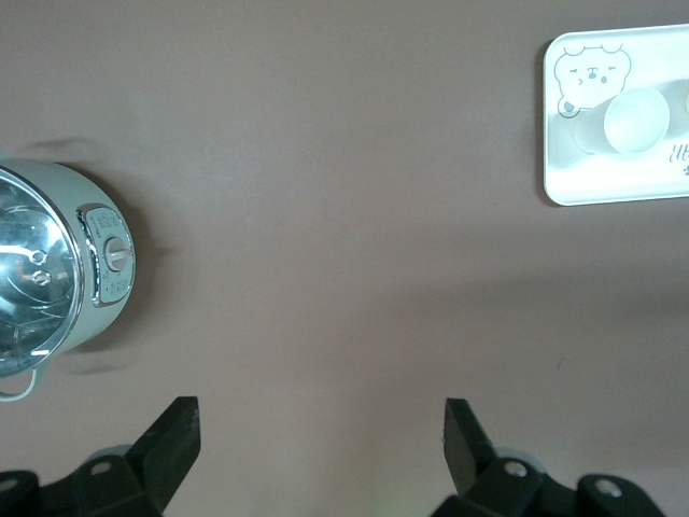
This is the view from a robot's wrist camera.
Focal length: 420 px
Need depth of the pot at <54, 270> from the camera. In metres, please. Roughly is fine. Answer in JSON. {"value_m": 0.51}
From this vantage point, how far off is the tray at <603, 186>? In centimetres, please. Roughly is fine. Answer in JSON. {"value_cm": 57}
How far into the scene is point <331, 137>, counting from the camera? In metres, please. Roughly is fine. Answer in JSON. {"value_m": 0.56}
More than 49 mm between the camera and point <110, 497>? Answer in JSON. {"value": true}
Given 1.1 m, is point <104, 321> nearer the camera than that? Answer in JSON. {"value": true}
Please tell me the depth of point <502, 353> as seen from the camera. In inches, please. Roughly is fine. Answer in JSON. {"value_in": 24}
